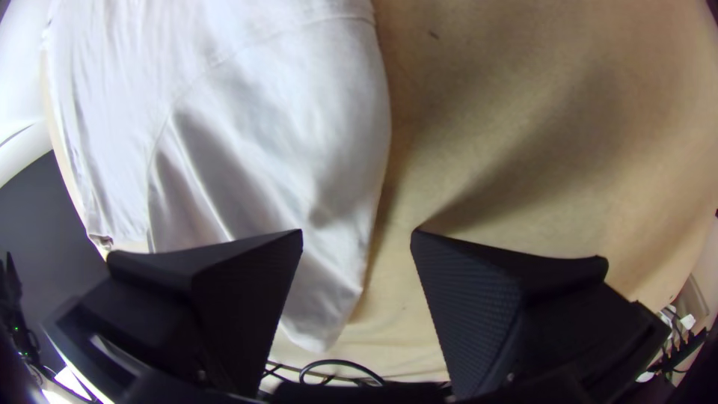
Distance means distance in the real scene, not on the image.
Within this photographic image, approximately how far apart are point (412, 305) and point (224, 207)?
4.97 inches

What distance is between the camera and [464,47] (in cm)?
7.6

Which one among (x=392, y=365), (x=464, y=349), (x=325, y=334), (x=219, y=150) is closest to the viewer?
(x=464, y=349)

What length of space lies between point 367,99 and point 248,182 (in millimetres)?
77

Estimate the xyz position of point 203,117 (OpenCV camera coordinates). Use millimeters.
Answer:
(-80, -28, 114)

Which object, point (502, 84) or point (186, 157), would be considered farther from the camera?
point (186, 157)

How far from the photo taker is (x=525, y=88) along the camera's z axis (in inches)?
2.97

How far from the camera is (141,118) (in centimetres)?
12.9

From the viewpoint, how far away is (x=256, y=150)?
4.46 inches

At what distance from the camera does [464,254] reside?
2.70 inches

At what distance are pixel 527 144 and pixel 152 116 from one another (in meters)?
0.20

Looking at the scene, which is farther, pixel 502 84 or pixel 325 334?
pixel 325 334

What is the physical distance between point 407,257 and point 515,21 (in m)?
0.12

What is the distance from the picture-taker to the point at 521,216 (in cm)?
9.7

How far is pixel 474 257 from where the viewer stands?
6.5cm

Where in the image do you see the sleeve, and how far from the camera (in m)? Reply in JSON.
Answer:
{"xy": [300, 150], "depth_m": 0.105}

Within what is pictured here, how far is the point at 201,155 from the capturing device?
12.4 cm

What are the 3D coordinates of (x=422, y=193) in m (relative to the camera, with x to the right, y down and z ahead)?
(0.027, 0.009, 0.104)
